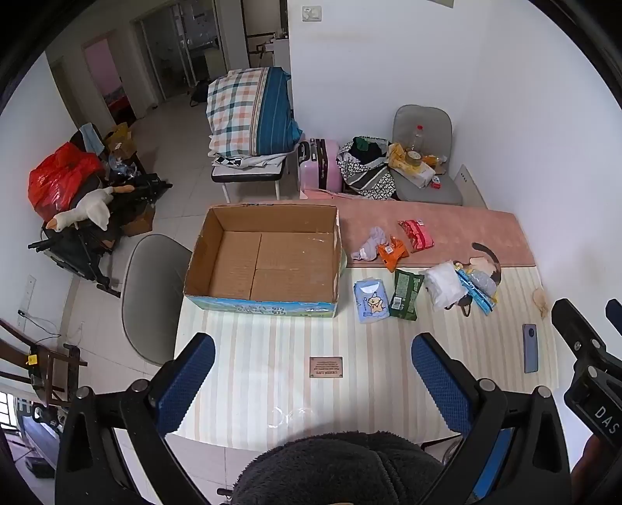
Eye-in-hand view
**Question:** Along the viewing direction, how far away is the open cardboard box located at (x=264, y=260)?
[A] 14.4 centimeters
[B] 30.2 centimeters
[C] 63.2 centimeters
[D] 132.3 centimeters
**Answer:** C

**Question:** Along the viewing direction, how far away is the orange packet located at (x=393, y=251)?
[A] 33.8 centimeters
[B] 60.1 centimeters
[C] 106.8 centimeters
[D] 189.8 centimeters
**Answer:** B

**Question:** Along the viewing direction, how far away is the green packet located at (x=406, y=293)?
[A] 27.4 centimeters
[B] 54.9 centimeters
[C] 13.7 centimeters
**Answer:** B

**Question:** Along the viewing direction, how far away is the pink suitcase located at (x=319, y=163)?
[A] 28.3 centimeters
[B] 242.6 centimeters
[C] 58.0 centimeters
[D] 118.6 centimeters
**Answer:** D

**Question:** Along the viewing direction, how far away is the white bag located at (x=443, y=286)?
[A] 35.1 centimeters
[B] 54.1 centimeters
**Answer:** B

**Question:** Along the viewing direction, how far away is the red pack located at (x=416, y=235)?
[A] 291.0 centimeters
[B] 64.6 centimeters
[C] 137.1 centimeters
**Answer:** B

